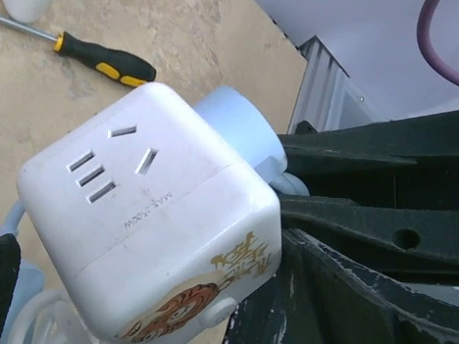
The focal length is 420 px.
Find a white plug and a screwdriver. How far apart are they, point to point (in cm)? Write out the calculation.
White plug: pixel (152, 205), depth ≈ 10.4 cm
Screwdriver: pixel (121, 66), depth ≈ 39.8 cm
Difference in the image plane ≈ 11.4 cm
Depth difference = 39.8 − 10.4 = 29.4 cm
Distance = √(difference in the image plane² + depth difference²) = √(11.4² + 29.4²) = 31.5 cm
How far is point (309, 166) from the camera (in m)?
0.177
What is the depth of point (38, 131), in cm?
35.2
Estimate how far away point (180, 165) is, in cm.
10.8
